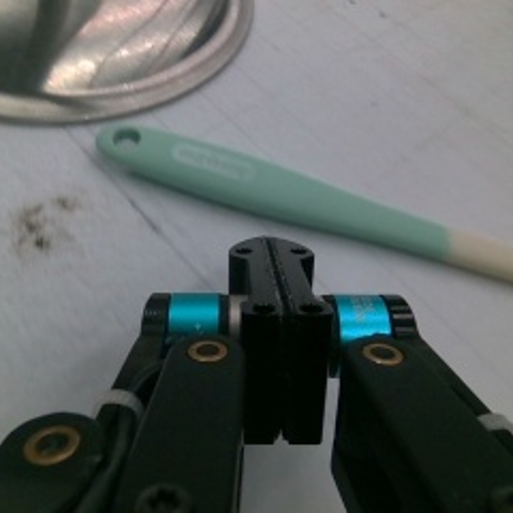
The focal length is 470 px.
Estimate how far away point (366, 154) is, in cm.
15.5
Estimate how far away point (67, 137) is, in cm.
14.1
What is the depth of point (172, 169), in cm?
13.5
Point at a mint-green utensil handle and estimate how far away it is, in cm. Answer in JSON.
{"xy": [227, 176], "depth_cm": 13.6}
